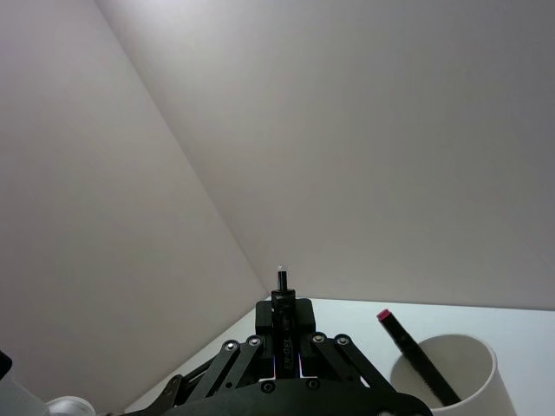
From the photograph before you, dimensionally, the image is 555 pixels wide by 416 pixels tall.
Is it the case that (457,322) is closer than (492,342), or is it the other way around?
(492,342)

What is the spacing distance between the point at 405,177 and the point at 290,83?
24.1cm

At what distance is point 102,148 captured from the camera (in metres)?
0.841

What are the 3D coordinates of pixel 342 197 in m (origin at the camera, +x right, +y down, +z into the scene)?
(0.123, -0.021, 0.621)

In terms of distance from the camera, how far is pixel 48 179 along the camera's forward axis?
77.5 cm

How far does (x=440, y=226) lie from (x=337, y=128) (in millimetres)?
217

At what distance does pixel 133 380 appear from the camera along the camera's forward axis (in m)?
0.833

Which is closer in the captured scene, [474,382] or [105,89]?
[474,382]

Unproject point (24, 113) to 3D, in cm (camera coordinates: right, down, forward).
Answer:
(-56.4, -21.3, 76.1)

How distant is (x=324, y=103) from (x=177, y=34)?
38.9cm

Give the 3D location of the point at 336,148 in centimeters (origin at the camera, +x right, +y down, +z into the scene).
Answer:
(10.3, -10.1, 57.4)

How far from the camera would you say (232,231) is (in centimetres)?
101.7

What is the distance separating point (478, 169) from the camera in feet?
1.367

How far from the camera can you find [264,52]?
0.572m

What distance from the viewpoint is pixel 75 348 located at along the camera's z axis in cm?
77.4

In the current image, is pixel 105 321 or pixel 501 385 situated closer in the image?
pixel 501 385

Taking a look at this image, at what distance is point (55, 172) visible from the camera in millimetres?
783

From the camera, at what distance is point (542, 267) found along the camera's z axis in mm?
416

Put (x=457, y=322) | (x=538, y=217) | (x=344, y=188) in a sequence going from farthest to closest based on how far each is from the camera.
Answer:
(x=344, y=188), (x=457, y=322), (x=538, y=217)

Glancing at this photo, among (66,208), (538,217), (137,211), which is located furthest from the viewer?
(137,211)

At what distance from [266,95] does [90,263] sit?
22.47 inches

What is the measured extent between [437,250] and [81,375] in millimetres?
805

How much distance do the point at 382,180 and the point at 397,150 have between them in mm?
63
